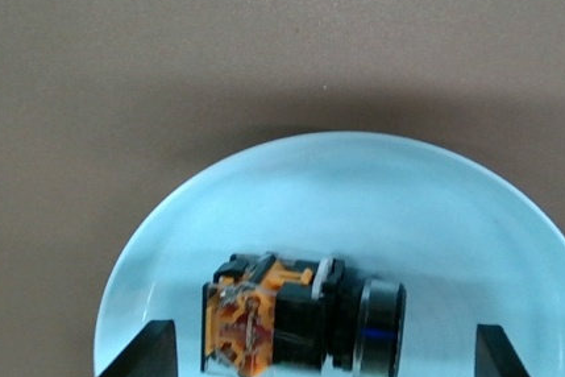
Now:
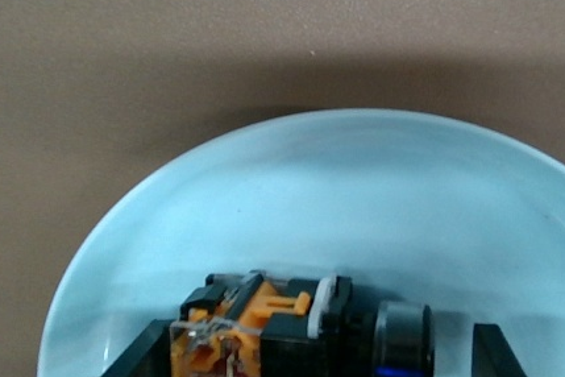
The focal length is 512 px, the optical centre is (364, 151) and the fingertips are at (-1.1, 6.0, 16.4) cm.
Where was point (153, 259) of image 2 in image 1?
[191, 239]
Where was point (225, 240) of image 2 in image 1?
[247, 228]
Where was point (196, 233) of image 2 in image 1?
[226, 222]
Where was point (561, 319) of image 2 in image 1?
[504, 302]
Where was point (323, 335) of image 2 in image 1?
[323, 299]
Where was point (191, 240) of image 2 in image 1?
[221, 226]
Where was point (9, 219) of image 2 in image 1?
[78, 204]
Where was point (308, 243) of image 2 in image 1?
[312, 232]
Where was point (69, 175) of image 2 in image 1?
[127, 170]
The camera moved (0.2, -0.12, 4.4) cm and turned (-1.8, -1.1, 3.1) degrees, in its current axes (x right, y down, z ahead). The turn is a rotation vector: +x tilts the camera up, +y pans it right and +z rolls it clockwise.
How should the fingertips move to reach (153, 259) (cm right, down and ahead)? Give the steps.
Match in image 1: (191, 239)
Lens distortion: small
With the camera's turn undone = (191, 239) rotated by (1.8, 1.1, -3.1) degrees = (207, 231)
Shift in x = 207 − 153 = 54 px
Pixels from centre = 207 − 364 = -157 px
Depth = (focal length × move right − pixels from centre × move ahead) ÷ shift = (512 × 0.2 − (-157) × 4.4) ÷ 54 = (102.4 − (-690.8)) ÷ 54 = 793.2 ÷ 54 = 14.7 cm
Right of the camera = (x − centre x) × depth ÷ focal length = (153 − 364) × 14.7 ÷ 512 = -6.1 cm
Down from the camera = (y − centre y) × depth ÷ focal length = (259 − 151) × 14.7 ÷ 512 = 3.1 cm
From the fingertips = (right, down, depth) − fingertips = (-6.1, 3.1, 14.7) − (-1.1, 6.0, 16.4) = (-5.0, -2.9, -1.7) cm
If I closed now, would that point be between the fingertips? no
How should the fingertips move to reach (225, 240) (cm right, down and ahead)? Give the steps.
Match in image 1: (247, 228)
Lens distortion: small
With the camera's turn undone = (247, 228) rotated by (1.8, 1.1, -3.1) degrees = (262, 217)
Shift in x = 262 − 225 = 37 px
Pixels from centre = 262 − 364 = -102 px
Depth = (focal length × move right − pixels from centre × move ahead) ÷ shift = (512 × 0.2 − (-102) × 4.4) ÷ 37 = (102.4 − (-448.8)) ÷ 37 = 551.2 ÷ 37 = 14.9 cm
Right of the camera = (x − centre x) × depth ÷ focal length = (225 − 364) × 14.9 ÷ 512 = -4.0 cm
Down from the camera = (y − centre y) × depth ÷ focal length = (240 − 151) × 14.9 ÷ 512 = 2.6 cm
From the fingertips = (right, down, depth) − fingertips = (-4.0, 2.6, 14.9) − (-1.1, 6.0, 16.4) = (-2.9, -3.4, -1.5) cm
If I closed now, would that point be between the fingertips? no
